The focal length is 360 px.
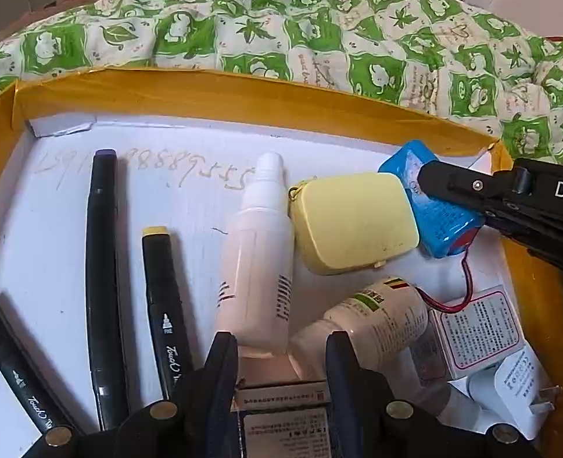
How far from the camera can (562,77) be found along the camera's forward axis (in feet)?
0.66

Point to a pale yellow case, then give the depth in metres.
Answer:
[353,220], 0.167 metres

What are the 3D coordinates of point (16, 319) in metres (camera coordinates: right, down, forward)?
(-0.120, 0.039, 0.126)

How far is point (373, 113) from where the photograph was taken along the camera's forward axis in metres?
0.20

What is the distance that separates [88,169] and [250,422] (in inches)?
5.82

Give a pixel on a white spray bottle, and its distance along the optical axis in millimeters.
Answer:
(257,263), 136 millimeters

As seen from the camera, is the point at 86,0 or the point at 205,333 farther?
the point at 86,0

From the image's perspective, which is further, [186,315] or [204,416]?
[186,315]

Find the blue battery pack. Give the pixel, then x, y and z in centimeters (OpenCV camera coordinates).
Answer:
(437, 223), at (8.1, -0.4, 17.5)

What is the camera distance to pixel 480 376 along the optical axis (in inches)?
5.46

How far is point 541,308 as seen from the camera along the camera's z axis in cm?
17.0

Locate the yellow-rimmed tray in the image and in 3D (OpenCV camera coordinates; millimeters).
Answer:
(234, 95), at (-25, -72, 182)

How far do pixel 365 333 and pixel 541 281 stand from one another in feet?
0.45

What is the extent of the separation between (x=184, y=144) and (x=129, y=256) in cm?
7.0

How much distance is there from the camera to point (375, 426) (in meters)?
0.07

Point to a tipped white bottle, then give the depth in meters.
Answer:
[373,327], 0.123 meters

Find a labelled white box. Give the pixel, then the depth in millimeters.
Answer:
[478, 333], 139 millimeters

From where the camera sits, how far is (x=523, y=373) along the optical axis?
0.468 feet

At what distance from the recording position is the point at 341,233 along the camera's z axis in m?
0.16

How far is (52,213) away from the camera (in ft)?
0.50

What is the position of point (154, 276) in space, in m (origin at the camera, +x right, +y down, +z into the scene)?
(-0.053, 0.019, 0.141)

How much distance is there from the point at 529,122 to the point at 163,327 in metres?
0.28

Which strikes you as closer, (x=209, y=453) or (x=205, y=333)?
(x=209, y=453)
